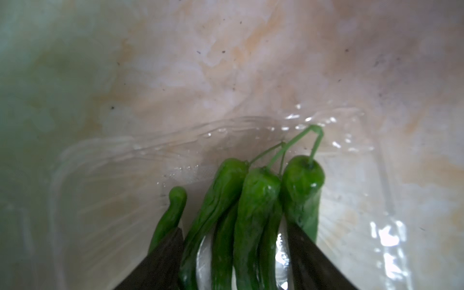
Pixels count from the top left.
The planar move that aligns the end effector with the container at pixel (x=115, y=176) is 3 inches to the left and 1 inch up.
